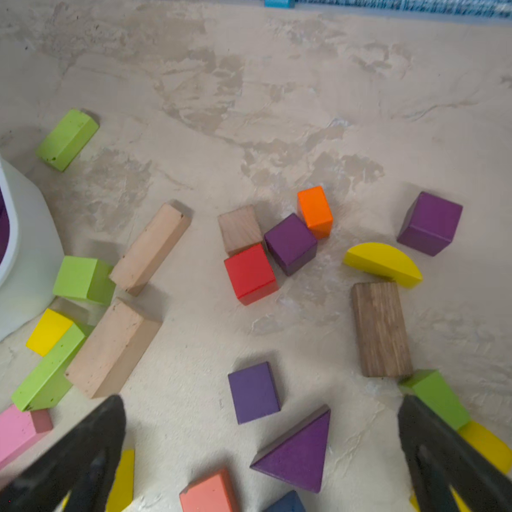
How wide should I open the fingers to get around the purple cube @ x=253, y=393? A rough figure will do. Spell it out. Three centimetres
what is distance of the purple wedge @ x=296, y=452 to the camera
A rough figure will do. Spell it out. Seventeen centimetres
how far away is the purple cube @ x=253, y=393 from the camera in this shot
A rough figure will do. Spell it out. Twenty centimetres
